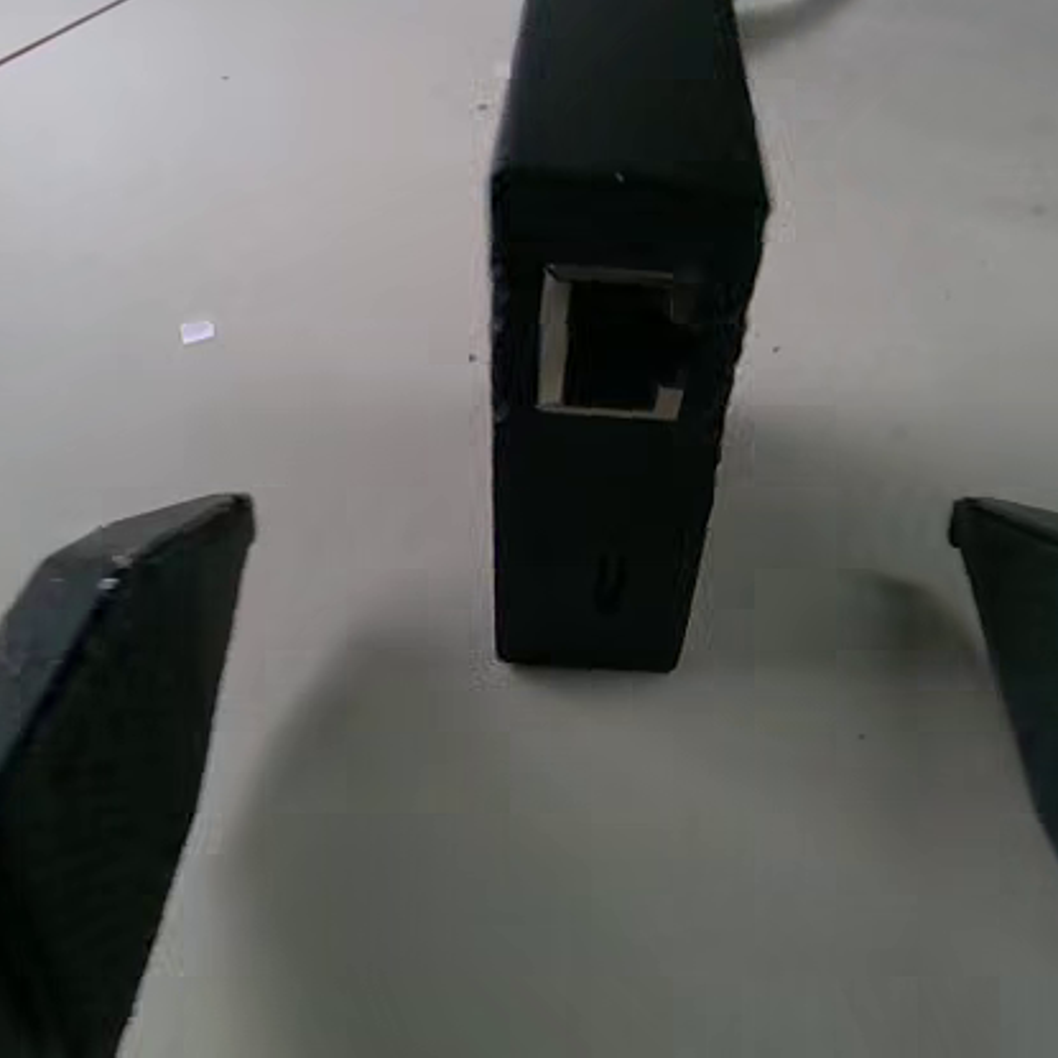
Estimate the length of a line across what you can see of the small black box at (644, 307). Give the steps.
Actual size ≈ 1.9 cm
Endpoints: (493, 307), (745, 307)
Size in pixels = 745 - 493 = 252 px
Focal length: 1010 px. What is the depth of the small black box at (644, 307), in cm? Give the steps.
Depth = focal length * actual size / size in pixels = 1010 * 1.9 / 252 = 7.6 cm
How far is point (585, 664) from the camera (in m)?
0.102
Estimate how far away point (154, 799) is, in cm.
7.4
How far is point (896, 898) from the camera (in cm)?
8.6
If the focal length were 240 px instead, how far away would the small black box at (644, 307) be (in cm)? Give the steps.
Depth = focal length * actual size / size in pixels = 240 * 1.9 / 252 = 1.8 cm
